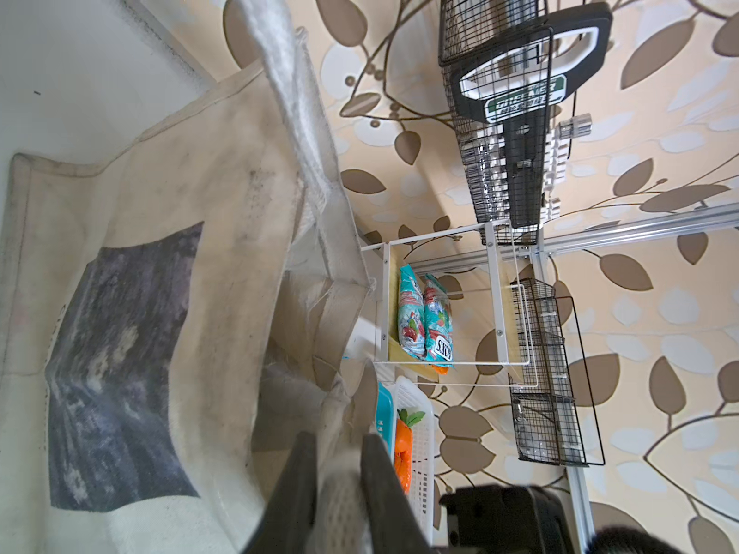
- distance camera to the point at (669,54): 0.461 m
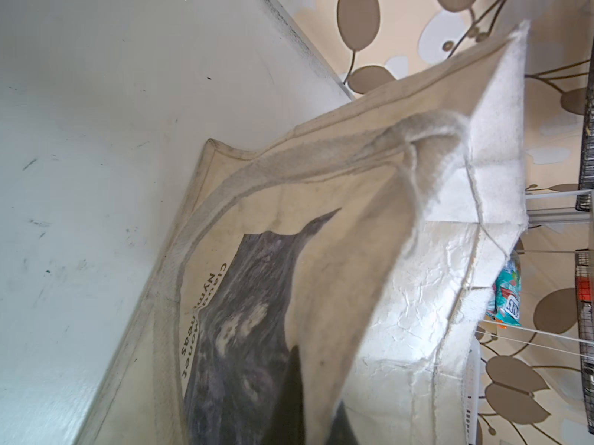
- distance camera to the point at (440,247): 0.207 m
